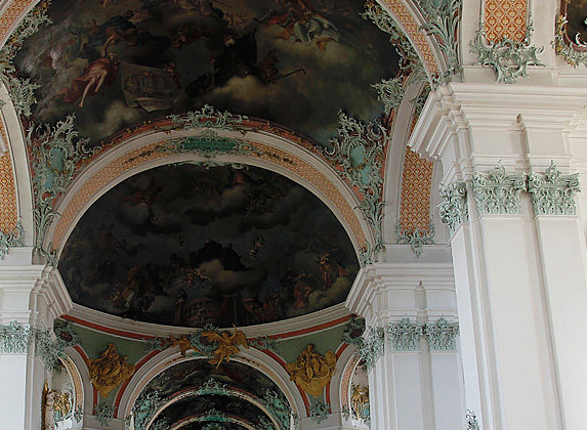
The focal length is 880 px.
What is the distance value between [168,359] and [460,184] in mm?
18025

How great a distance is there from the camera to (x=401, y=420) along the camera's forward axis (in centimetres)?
1599

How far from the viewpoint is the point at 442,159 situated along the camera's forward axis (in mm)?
12417

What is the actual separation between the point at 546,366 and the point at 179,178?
15985 millimetres

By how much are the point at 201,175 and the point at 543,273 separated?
1516cm

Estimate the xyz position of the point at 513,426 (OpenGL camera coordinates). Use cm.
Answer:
(249, -240, -1001)

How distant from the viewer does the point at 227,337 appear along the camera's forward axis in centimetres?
2763

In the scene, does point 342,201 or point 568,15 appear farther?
point 342,201

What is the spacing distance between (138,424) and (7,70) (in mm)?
20702

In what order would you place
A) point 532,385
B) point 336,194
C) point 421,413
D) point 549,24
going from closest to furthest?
point 532,385
point 549,24
point 421,413
point 336,194

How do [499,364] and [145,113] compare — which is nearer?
[499,364]

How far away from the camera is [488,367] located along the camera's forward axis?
1040 cm

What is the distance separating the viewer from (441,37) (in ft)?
40.1

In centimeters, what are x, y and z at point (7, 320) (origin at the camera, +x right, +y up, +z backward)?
(-546, -202, -1630)

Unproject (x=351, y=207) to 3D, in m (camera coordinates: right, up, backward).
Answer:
(1.19, 0.15, -18.32)

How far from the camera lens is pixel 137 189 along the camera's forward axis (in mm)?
24675

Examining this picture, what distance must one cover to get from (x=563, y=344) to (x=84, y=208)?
11.6 metres

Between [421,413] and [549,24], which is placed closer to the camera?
[549,24]

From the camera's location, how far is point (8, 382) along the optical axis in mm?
15817

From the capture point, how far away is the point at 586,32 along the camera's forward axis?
1257 centimetres

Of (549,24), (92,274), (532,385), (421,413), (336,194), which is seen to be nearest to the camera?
(532,385)

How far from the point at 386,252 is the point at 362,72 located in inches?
137

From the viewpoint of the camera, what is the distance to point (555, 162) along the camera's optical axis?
37.4 ft
